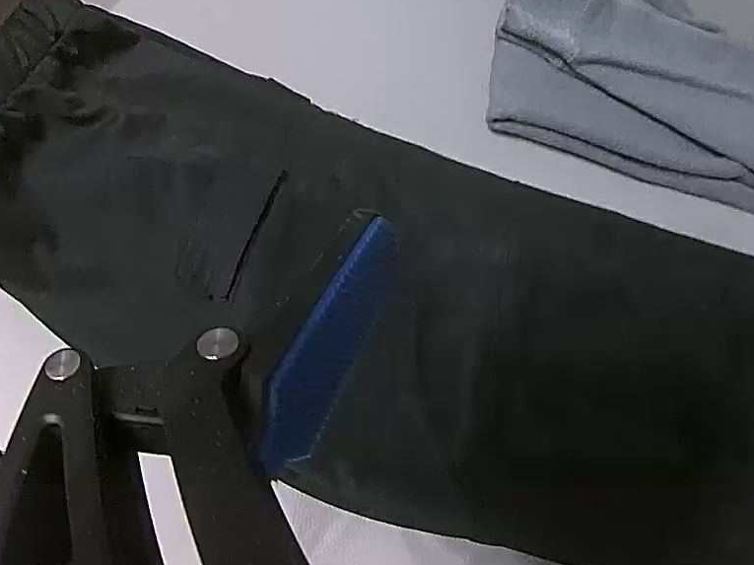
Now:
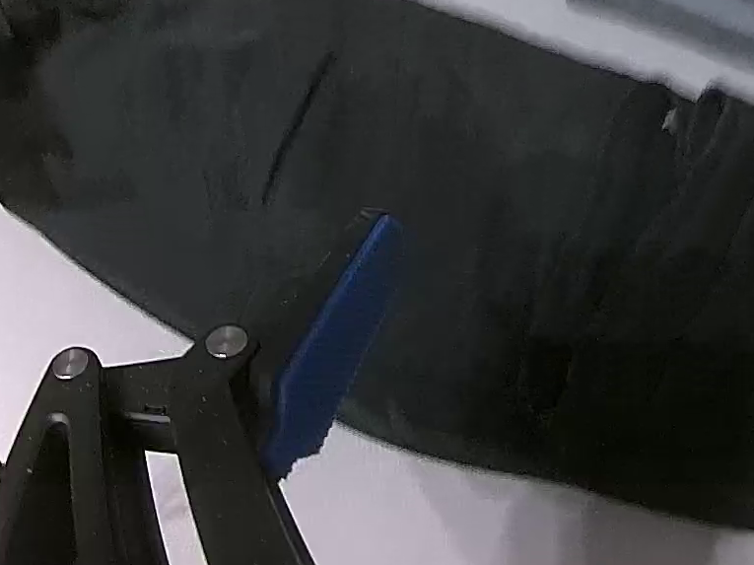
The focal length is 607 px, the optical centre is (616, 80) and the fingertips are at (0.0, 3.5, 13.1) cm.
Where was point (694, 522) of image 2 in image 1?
out of view
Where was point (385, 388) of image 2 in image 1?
[343, 460]
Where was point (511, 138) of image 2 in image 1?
[440, 246]
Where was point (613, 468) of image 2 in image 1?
[563, 531]
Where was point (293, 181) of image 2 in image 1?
[253, 280]
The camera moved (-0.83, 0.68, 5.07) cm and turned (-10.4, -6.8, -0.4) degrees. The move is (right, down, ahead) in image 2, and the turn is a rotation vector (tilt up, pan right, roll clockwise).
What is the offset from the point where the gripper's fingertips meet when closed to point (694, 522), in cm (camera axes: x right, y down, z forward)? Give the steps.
Same point in image 1: out of view, so can't triangulate
Depth by eye ≈ 25.4 cm
Right of the camera ≈ 4.1 cm
Down from the camera ≈ 23.2 cm
Offset = (right, down, depth) − fingertips = (4.1, 23.2, 25.4) − (0.0, 3.5, 13.1) = (4.1, 19.7, 12.3) cm
Would the fingertips close on that exact spot? no
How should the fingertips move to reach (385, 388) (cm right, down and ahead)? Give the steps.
Same point in image 1: (343, 460)
Lens distortion: too large to triangulate
Depth by eye ≈ 22.6 cm
Right of the camera ≈ -10.1 cm
Down from the camera ≈ 13.5 cm
Offset = (right, down, depth) − fingertips = (-10.1, 13.5, 22.6) − (0.0, 3.5, 13.1) = (-10.1, 10.0, 9.5) cm
Would the fingertips close on that exact spot? no
